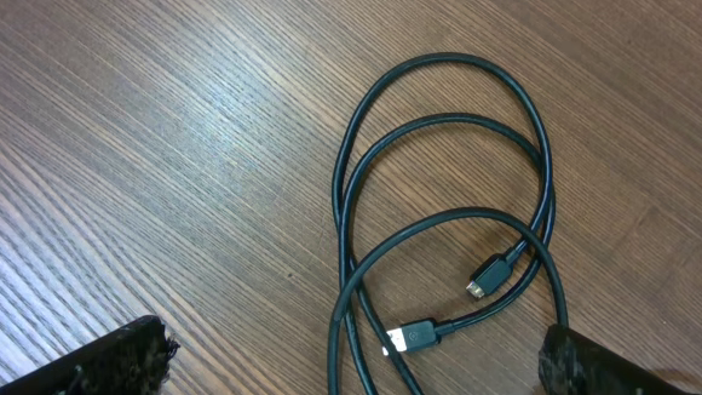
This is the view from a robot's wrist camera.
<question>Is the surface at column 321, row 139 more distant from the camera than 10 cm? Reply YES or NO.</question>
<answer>YES</answer>
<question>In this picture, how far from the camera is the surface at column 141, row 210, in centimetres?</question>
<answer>22.1 cm</answer>
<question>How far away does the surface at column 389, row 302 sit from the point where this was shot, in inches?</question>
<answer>8.7 in</answer>
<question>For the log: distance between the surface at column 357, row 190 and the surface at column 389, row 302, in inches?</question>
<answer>2.6 in</answer>
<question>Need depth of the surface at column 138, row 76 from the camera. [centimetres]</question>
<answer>22.9 cm</answer>
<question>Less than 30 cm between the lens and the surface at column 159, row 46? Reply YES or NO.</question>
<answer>YES</answer>
